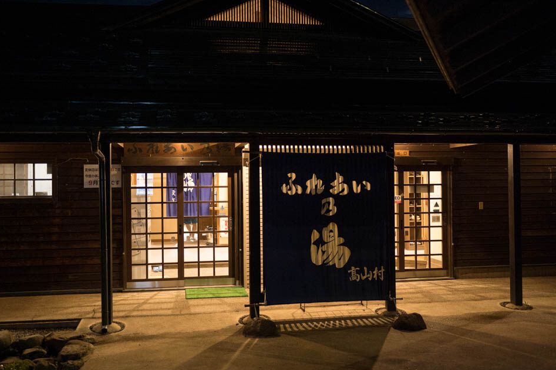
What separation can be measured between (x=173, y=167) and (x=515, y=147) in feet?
20.6

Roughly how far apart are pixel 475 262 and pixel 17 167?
385 inches

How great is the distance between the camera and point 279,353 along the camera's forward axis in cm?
622

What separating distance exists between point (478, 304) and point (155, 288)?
608cm

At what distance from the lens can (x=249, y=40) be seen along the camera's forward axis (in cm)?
780

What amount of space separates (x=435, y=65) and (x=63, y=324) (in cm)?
736

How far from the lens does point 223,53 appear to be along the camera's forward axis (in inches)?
295

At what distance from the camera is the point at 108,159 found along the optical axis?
7053 mm

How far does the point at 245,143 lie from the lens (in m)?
9.02

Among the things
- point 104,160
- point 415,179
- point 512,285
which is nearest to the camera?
point 104,160

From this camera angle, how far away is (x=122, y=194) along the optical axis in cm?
934

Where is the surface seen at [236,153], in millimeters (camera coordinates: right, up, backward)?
(-843, 641, -9556)

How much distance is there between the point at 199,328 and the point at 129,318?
1.28 metres

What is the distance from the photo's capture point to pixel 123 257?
9318 millimetres

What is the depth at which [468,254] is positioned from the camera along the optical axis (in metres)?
10.6

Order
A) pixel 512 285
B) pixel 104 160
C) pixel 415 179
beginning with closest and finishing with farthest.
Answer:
pixel 104 160
pixel 512 285
pixel 415 179

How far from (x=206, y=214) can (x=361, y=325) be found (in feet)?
13.0

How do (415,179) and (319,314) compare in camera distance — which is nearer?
(319,314)

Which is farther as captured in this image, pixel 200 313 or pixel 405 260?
pixel 405 260

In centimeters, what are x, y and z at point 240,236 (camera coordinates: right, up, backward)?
(-76, -103, -962)

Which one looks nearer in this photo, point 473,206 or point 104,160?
point 104,160

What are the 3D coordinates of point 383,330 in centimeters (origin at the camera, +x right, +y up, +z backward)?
(156, -216, -713)

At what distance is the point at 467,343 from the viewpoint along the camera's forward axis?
655cm
